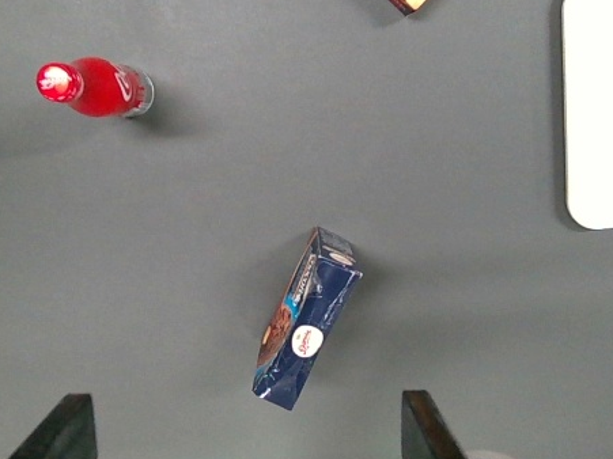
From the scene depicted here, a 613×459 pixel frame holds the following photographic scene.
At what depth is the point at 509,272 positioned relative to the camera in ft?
1.933

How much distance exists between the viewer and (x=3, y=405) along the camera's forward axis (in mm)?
606

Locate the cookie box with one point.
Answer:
(309, 318)

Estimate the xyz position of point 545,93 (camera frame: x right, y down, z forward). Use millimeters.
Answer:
(241, -138, 540)

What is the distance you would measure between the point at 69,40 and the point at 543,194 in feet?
1.676

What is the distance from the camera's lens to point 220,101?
53.1 cm

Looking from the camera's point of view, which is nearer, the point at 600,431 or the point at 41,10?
the point at 41,10

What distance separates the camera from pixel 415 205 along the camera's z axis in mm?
566

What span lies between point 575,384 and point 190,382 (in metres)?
0.449

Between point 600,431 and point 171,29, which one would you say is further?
point 600,431

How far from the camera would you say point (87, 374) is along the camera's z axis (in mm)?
602

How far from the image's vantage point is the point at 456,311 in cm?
60.0

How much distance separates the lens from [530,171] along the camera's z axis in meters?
0.560

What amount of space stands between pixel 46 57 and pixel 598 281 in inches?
24.84

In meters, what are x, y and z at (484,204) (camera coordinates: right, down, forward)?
(0.188, -0.027, 0.568)

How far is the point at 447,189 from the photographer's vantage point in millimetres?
562

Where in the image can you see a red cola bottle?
(95, 90)

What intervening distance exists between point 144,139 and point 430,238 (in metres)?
0.320
